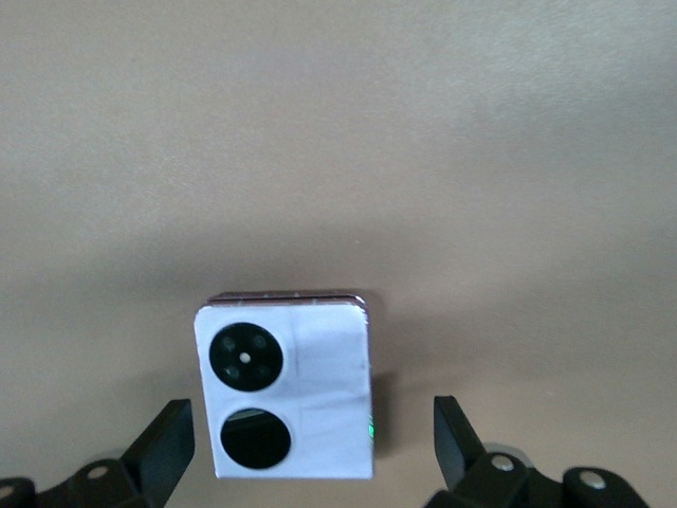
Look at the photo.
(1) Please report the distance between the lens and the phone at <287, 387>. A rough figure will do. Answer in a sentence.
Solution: The phone at <287, 387> lies at roughly 168 mm from the camera.
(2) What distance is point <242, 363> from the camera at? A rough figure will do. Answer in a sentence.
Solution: The distance between the lens and point <242, 363> is 164 mm.
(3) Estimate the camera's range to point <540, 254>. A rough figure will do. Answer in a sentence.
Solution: The camera is separated from point <540, 254> by 168 mm.
